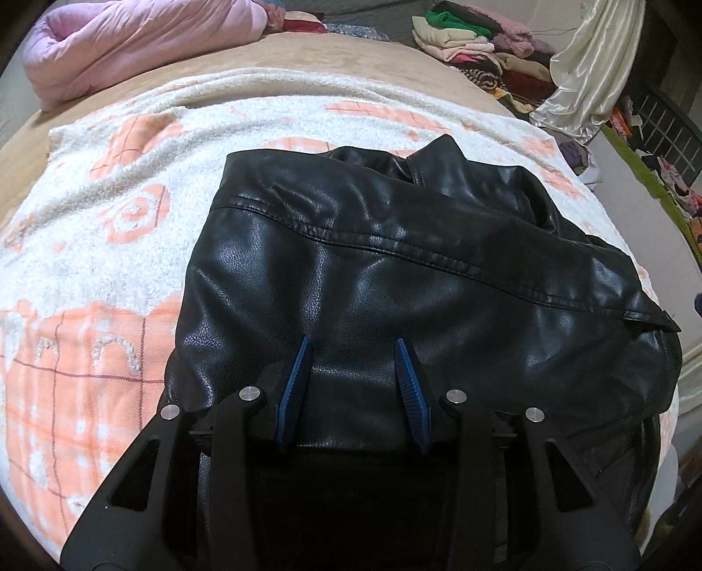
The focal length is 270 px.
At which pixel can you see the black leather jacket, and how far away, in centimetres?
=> (394, 263), 13.2 centimeters
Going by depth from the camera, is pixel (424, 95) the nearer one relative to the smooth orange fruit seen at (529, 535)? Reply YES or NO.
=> I can't answer that: there isn't a smooth orange fruit in the photo.
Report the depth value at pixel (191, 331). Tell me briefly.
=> About 10.1 centimeters from the camera.
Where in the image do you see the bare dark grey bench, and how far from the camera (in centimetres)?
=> The camera can't see the bare dark grey bench from here.
